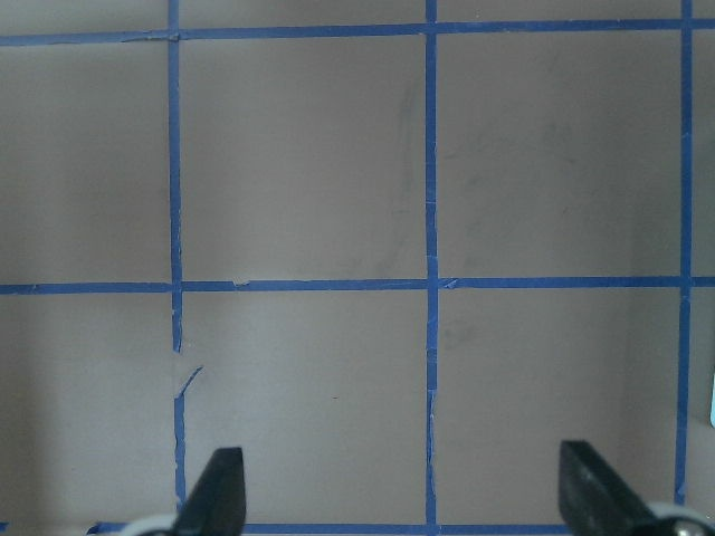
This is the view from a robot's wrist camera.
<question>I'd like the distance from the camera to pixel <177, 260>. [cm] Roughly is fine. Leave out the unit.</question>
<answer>50</answer>
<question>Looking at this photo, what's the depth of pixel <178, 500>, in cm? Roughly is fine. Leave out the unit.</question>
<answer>51</answer>
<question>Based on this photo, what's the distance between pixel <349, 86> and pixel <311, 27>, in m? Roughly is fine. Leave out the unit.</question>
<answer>0.07</answer>
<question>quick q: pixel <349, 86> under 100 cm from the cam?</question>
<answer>Yes.</answer>
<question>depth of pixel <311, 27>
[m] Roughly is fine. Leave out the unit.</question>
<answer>0.49</answer>
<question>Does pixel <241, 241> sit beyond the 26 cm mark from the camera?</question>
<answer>Yes.</answer>
